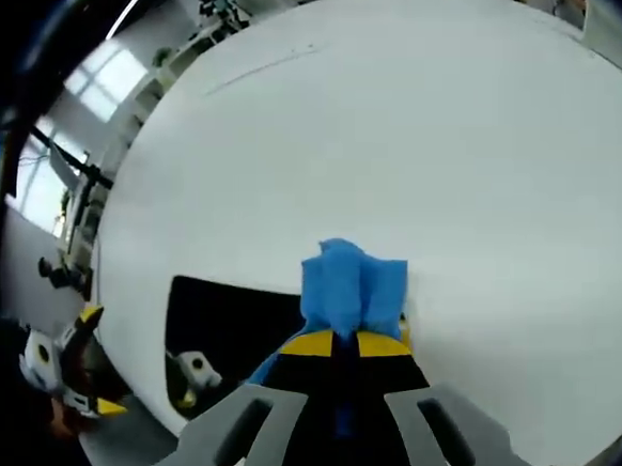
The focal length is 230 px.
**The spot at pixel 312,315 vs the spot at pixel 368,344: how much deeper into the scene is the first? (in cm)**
Around 2.3 cm.

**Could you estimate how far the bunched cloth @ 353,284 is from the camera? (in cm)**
Around 11.0 cm.

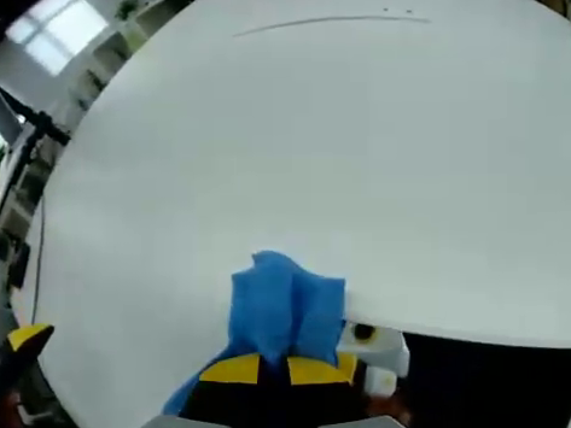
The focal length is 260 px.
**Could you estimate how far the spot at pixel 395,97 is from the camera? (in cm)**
Around 18.7 cm.

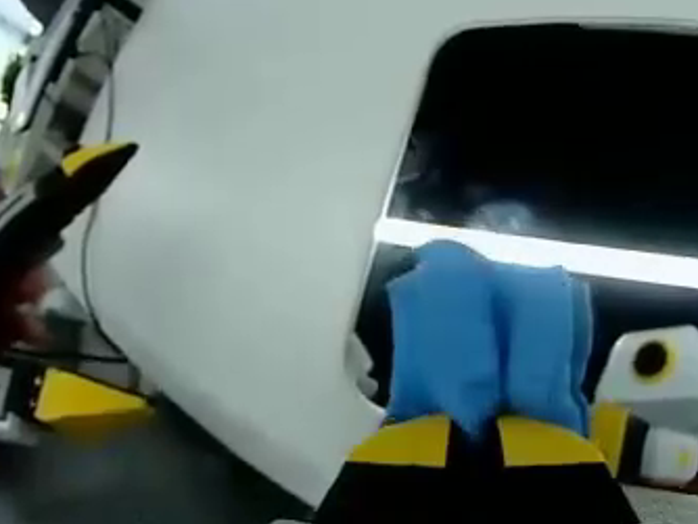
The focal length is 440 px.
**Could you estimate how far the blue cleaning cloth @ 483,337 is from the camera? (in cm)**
Around 11.0 cm.

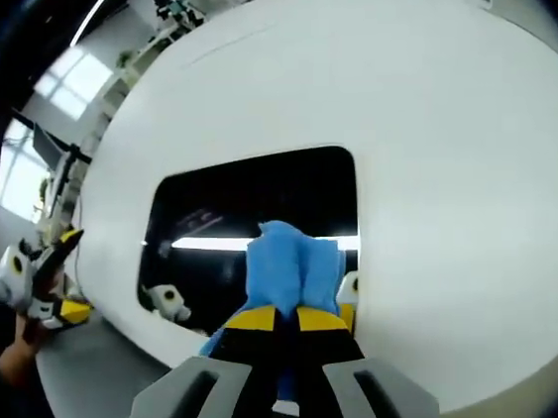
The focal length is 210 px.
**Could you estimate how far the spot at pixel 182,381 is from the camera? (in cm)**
Around 4.2 cm.

